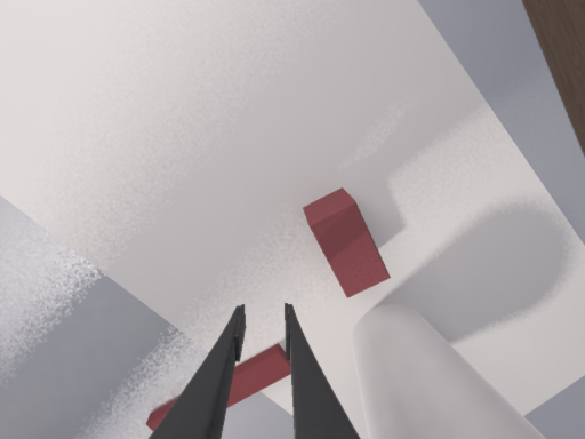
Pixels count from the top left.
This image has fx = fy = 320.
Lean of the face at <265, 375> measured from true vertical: 90 deg
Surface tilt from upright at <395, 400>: 6 deg
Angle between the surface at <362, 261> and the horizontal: 0 deg
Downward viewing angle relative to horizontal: 72 deg
